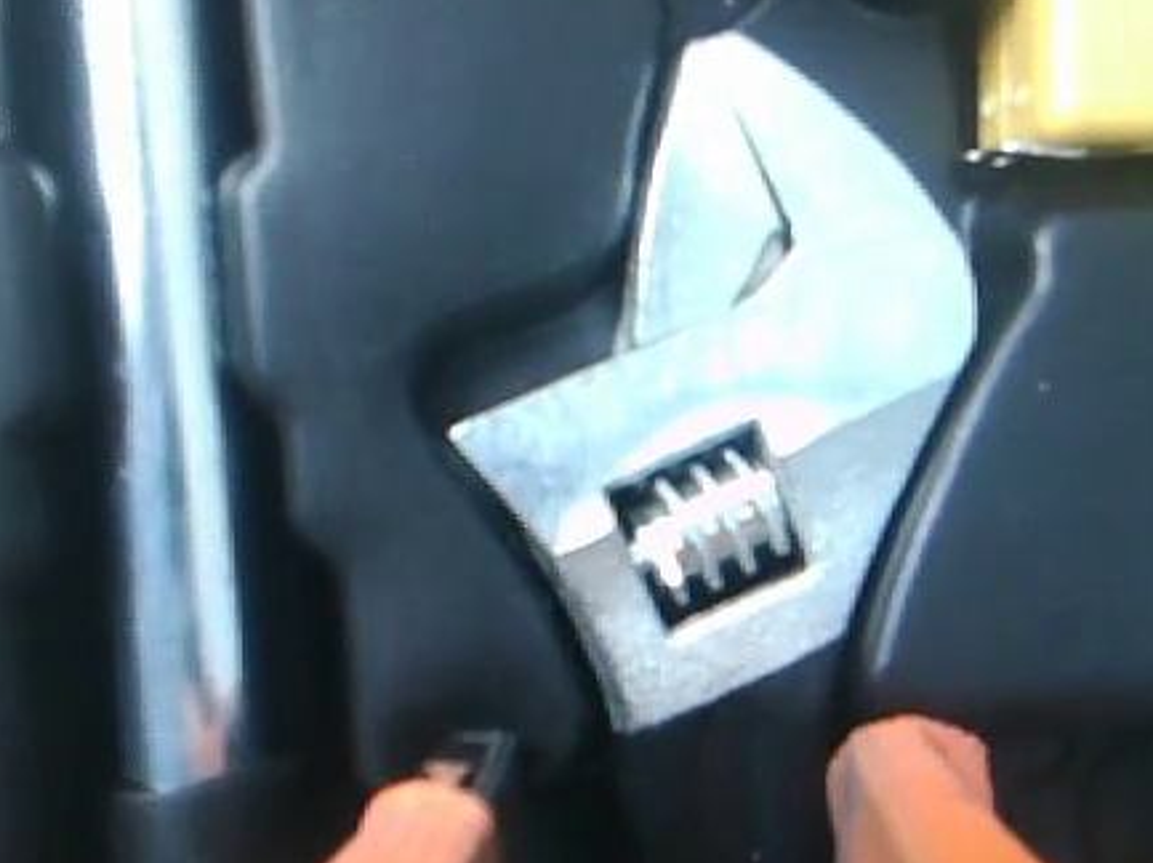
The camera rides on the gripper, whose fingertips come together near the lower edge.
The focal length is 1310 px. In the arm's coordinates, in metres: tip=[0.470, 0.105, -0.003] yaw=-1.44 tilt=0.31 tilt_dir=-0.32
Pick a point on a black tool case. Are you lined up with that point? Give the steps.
Black tool case: at (379, 214)
Where the gripper would land: (688, 825)
Offset right in the image ≈ -0.027 m
Offset up in the image ≈ 0.053 m
Image right, in the arm's axes = (cos(yaw), sin(yaw)) = (cos(-1.44), sin(-1.44)) = (0.130, -0.991)
Image up, in the arm's axes = (-sin(yaw), cos(yaw)) = (0.991, 0.130)
Move = offset right × image right + offset up × image up = -0.027 × (0.130, -0.991) + 0.053 × (0.991, 0.130) = (0.049, 0.034) m
Target = tip + move = (0.470, 0.105) + (0.049, 0.034) = (0.519, 0.139) m
Length of the move = √(0.049² + 0.034²) = 0.060 m
Lined up (within 0.02 m)? 0.060 ≥ 0.02, so no
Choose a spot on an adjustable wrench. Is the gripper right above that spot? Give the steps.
Adjustable wrench: at (722, 507)
Where the gripper would land: (688, 825)
Offset right in the image ≈ 0.002 m
Offset up in the image ≈ 0.029 m
Image right, in the arm's axes = (cos(yaw), sin(yaw)) = (cos(-1.44), sin(-1.44)) = (0.130, -0.991)
Image up, in the arm's axes = (-sin(yaw), cos(yaw)) = (0.991, 0.130)
Move = offset right × image right + offset up × image up = 0.002 × (0.130, -0.991) + 0.029 × (0.991, 0.130) = (0.029, 0.002) m
Target = tip + move = (0.470, 0.105) + (0.029, 0.002) = (0.499, 0.107) m
Length of the move = √(0.029² + 0.002²) = 0.029 m
Lined up (within 0.02 m)? 0.029 ≥ 0.02, so no
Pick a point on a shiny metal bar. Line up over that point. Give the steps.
Shiny metal bar: at (139, 350)
Where the gripper would land: (688, 825)
Offset right in the image ≈ -0.046 m
Offset up in the image ≈ 0.042 m
Image right, in the arm's axes = (cos(yaw), sin(yaw)) = (cos(-1.44), sin(-1.44)) = (0.130, -0.991)
Image up, in the arm's axes = (-sin(yaw), cos(yaw)) = (0.991, 0.130)
Move = offset right × image right + offset up × image up = -0.046 × (0.130, -0.991) + 0.042 × (0.991, 0.130) = (0.036, 0.051) m
Target = tip + move = (0.470, 0.105) + (0.036, 0.051) = (0.506, 0.156) m
Length of the move = √(0.036² + 0.051²) = 0.062 m
Lined up already (within 0.02 m)? 0.062 ≥ 0.02, so no
